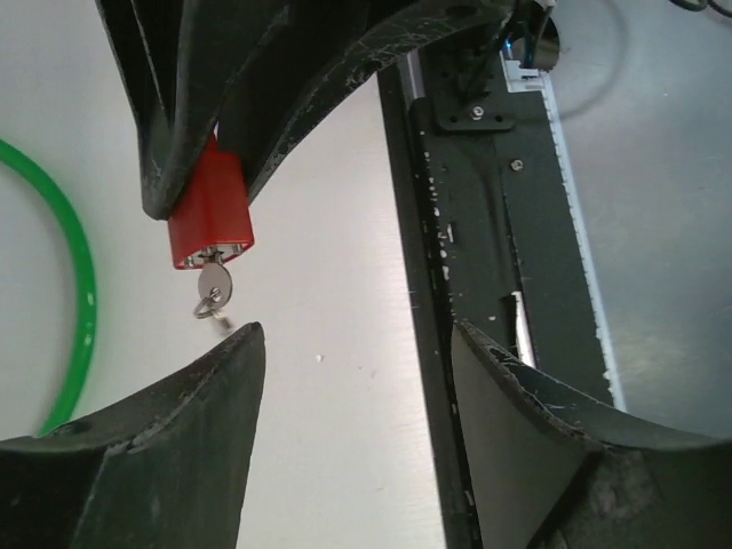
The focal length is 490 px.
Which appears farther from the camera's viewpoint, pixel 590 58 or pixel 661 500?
pixel 590 58

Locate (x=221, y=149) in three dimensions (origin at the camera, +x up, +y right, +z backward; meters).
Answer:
(0.042, -0.049, -0.165)

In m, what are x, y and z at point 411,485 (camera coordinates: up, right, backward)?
(-0.144, 0.031, -0.334)

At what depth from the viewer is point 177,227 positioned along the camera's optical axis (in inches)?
6.19

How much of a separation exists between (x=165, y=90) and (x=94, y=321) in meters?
0.225

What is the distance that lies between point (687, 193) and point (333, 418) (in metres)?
0.367

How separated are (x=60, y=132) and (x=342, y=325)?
9.35 inches

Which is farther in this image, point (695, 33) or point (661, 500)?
point (695, 33)

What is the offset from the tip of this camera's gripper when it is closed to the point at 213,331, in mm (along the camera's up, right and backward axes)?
(-20, -100, -179)

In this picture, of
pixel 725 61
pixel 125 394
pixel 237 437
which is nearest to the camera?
pixel 237 437

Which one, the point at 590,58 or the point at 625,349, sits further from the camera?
the point at 590,58

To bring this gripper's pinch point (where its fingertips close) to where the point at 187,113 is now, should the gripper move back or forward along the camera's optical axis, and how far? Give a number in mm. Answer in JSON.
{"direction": "back", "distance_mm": 24}

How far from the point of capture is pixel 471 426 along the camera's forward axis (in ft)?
0.389

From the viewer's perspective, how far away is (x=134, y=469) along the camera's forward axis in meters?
0.063

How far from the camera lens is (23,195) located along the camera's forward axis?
322 millimetres

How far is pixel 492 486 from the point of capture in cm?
10.1

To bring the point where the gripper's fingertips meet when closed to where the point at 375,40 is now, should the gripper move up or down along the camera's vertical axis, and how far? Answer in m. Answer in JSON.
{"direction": "up", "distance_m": 0.076}

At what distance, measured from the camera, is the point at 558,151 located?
1.368 feet

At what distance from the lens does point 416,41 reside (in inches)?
4.95

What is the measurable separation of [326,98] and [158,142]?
0.053 metres

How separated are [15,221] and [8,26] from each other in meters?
0.146

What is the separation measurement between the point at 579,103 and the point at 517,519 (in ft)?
1.416

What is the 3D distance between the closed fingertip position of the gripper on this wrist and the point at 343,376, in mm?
199

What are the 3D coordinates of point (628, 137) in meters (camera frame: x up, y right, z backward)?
(0.122, 0.234, -0.437)

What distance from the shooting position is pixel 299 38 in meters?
0.136

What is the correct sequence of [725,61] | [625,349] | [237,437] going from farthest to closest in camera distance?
1. [725,61]
2. [625,349]
3. [237,437]

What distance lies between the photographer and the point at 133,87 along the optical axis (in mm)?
149
